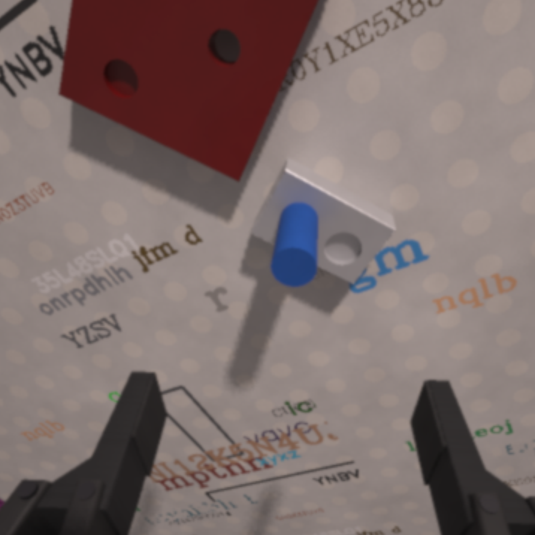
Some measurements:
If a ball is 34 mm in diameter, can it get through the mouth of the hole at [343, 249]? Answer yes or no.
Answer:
no
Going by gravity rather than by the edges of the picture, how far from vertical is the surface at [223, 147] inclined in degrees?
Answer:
90°
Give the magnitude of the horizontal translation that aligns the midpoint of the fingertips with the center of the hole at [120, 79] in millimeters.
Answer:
113 mm
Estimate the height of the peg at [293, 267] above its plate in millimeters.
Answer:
43 mm
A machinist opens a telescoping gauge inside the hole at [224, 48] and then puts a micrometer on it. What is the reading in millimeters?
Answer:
13 mm
